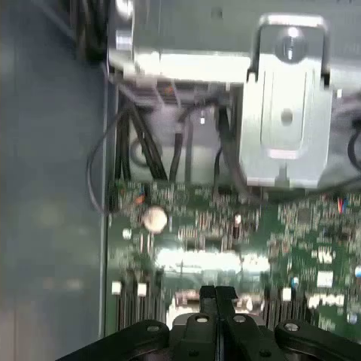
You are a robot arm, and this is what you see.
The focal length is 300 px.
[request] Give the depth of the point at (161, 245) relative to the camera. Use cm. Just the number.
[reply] 25.1
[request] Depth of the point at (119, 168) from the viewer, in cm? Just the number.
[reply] 25.9
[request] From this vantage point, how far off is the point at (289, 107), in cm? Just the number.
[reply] 15.5
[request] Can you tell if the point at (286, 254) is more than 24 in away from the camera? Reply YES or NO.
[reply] NO.
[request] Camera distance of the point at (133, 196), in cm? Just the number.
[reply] 24.9
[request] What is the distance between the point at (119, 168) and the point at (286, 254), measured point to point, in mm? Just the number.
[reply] 159
